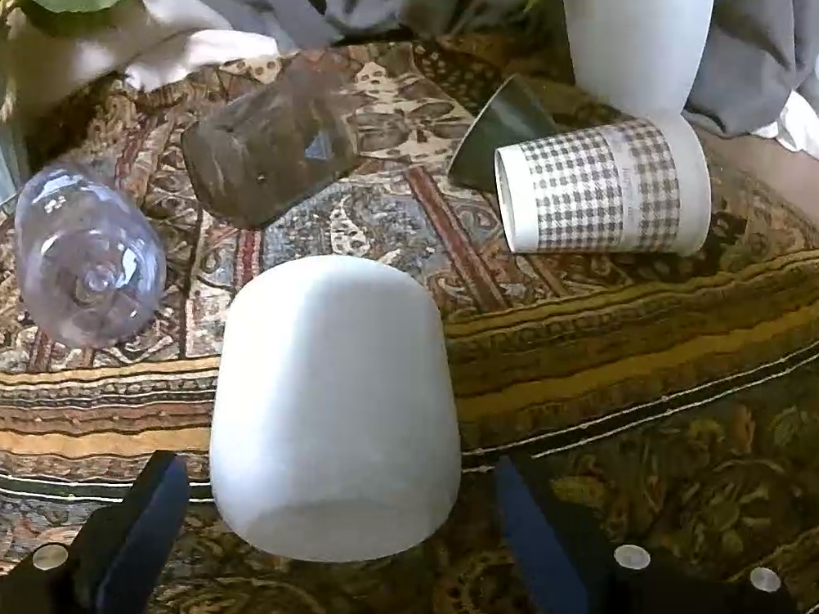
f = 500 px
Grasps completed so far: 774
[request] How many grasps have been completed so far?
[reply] 774 grasps
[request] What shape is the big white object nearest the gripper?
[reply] It is a rounded, tapering cylinder, a bit like a tumbler.
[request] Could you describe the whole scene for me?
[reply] Several cup-like containers, some white, some dark and one clear, lie or stand on a richly patterned cloth. Grey and white fabric is bunched along the back, with a bit of green leaf at the top left. Two dark gripper fingers reach in from the bottom.
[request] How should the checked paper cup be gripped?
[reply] Gently, so it doesn't crush.
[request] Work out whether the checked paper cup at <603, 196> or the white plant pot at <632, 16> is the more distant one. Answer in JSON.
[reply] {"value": "white plant pot"}
